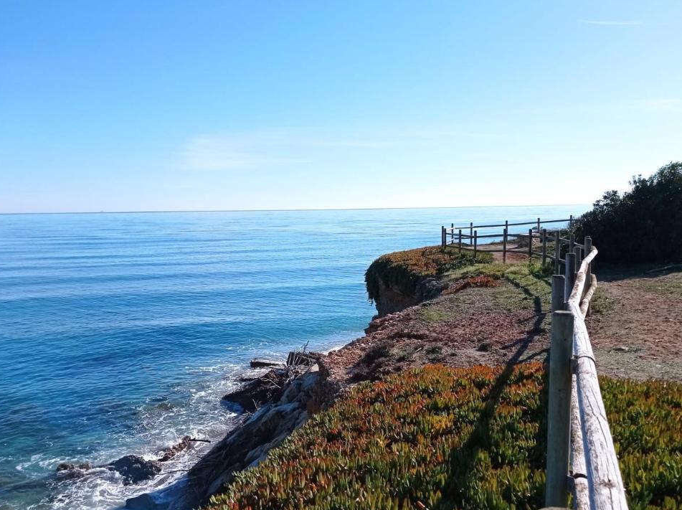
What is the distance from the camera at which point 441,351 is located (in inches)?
436

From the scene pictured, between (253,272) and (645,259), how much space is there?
4801 cm

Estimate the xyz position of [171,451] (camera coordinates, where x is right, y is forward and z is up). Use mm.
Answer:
(-5335, 17039, -6213)

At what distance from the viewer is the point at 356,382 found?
1045cm

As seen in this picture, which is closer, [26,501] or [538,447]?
[538,447]

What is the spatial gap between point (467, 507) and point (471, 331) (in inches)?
350

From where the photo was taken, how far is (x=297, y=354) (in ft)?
77.7

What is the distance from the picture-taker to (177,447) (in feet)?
57.0

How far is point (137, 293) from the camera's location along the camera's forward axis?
4907 centimetres

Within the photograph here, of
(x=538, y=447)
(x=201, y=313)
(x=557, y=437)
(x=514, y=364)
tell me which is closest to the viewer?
(x=557, y=437)

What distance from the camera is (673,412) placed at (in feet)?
18.7

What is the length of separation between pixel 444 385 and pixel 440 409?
3.29ft

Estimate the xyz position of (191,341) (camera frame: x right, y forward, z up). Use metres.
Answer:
(-8.66, 31.46, -5.01)

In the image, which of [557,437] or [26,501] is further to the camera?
[26,501]

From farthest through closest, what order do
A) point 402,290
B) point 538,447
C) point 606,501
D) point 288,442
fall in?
point 402,290, point 288,442, point 538,447, point 606,501

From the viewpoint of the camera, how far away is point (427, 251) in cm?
2904

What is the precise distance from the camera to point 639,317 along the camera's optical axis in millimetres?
12030

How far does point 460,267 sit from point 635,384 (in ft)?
53.1

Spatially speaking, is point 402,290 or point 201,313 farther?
point 201,313

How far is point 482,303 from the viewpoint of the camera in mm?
15627

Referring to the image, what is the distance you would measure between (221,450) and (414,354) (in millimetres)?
7128

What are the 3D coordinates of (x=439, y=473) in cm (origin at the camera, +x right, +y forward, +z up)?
(84, 456, -187)

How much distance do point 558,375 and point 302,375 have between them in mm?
14124
